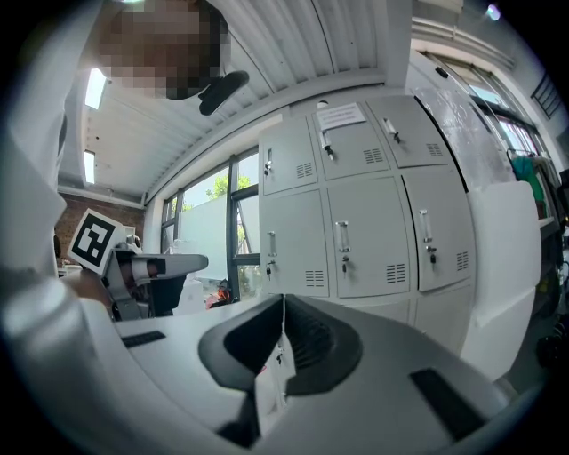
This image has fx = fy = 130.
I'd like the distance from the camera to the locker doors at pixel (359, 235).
1.4ft
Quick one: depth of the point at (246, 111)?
4.3ft
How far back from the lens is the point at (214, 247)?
6.0ft
